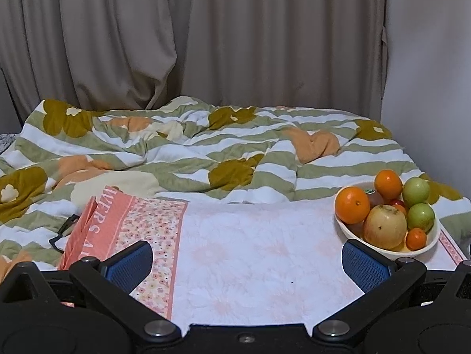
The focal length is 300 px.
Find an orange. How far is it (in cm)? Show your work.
Pixel: (350, 202)
Edges: (352, 186), (352, 224)
Size in pixels = 224 - 186 = 38 px
True size ~ 5.8 cm
Distance from the camera = focal length * true size / size in pixels = 300 * 5.8 / 38 = 45.8 cm
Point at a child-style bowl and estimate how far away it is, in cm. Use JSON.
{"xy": [434, 236], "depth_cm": 41.3}
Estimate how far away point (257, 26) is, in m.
1.370
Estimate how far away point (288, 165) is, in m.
0.957
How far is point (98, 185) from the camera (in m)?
0.832
